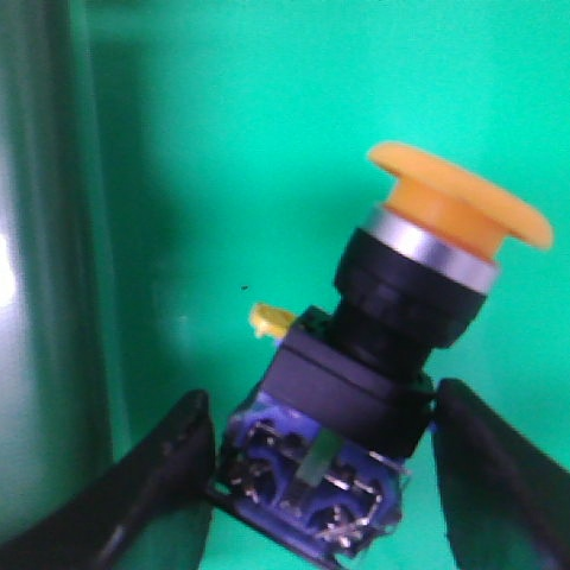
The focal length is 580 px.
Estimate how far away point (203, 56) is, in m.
0.181
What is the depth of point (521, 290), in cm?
19.2
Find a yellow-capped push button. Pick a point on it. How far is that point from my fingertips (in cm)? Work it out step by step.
Where the fingertips would meet: pixel (329, 430), depth: about 11.7 cm
Yellow-capped push button: pixel (453, 202), depth: about 10.0 cm
Ahead = object depth - fingertip depth = 10.0 - 11.7 = -1.7 cm
Right of the fingertips: about 2.1 cm
Down from the fingertips: about -4.4 cm
Straight-line distance = sqrt(ahead^2 + right^2 + down^2) = sqrt((-1.7)^2 + 2.1^2 + (-4.4)^2) = 5.2 cm
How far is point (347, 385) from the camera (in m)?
0.100
